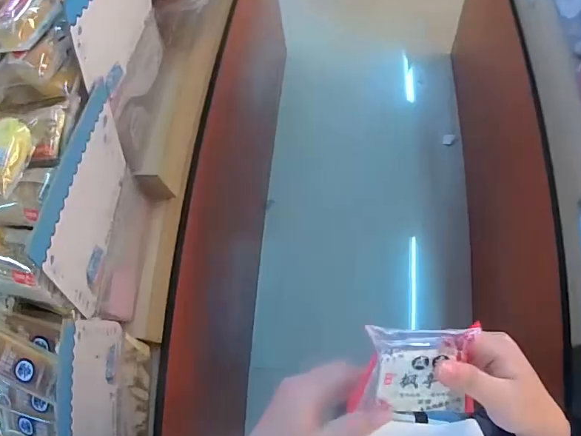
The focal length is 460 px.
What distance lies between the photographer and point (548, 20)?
2.683 ft

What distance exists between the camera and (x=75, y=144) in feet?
1.589

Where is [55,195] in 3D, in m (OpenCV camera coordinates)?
(-0.258, -0.018, 0.449)

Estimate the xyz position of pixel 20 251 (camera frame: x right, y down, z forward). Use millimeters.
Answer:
(-313, 46, 458)

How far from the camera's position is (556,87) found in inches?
31.29

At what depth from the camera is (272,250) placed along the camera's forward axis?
5.384 ft

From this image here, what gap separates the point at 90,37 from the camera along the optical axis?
0.476 metres

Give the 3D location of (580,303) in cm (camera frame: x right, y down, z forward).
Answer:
(50.8, 16.8, 68.3)

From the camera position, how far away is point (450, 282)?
1.613 meters

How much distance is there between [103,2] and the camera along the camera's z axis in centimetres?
48.0

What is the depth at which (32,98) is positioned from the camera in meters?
0.516

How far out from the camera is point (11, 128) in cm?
43.4
